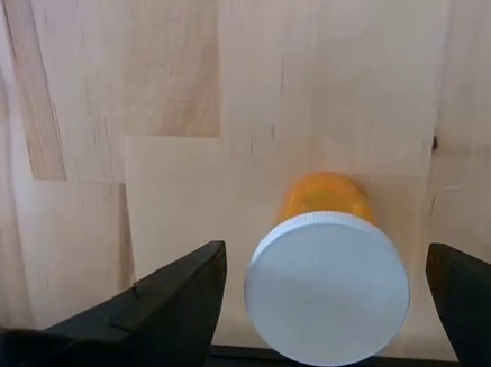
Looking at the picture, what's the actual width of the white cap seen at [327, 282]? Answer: The white cap seen at [327, 282] measures 41 millimeters across.
